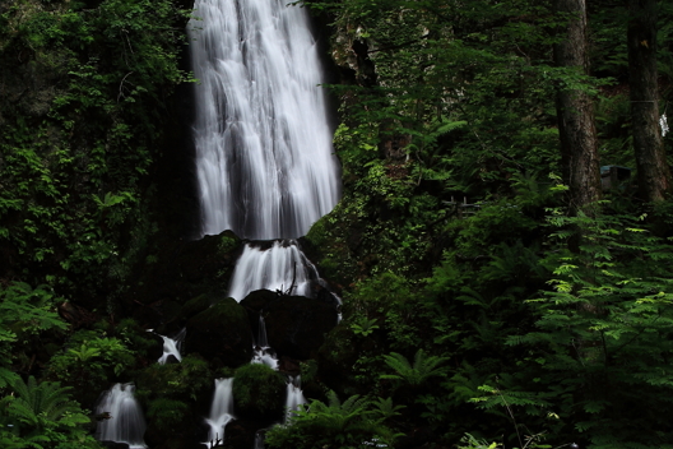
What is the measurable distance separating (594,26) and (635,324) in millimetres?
6698

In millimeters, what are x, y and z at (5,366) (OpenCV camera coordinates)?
(-5805, 2489, 12891)

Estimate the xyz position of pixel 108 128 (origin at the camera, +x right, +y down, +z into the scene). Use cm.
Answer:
(-546, -231, 1819)

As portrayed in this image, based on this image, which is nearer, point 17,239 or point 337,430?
point 337,430

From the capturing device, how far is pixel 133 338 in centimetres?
1576

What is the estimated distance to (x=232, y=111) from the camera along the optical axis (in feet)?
66.6

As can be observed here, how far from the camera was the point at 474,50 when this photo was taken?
1155 centimetres

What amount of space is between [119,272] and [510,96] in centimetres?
936

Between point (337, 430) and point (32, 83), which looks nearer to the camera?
point (337, 430)

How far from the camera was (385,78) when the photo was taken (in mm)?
16446

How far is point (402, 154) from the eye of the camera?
1828 centimetres

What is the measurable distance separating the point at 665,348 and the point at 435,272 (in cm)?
502

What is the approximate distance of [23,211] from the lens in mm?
16410

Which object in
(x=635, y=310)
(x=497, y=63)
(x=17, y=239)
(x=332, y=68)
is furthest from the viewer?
(x=332, y=68)

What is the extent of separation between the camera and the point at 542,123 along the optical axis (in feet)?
52.9

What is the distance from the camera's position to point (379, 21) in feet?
55.0

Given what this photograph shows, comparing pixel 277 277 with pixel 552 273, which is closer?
pixel 552 273

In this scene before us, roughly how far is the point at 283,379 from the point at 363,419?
2494mm

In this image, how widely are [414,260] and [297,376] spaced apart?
11.4 ft

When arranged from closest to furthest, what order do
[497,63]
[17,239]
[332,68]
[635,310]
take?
[635,310] < [497,63] < [17,239] < [332,68]

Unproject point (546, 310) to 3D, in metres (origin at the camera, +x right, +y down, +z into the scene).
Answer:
(2.79, 1.18, 10.81)

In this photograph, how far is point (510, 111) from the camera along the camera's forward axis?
14842 millimetres

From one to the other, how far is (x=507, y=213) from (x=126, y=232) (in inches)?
347
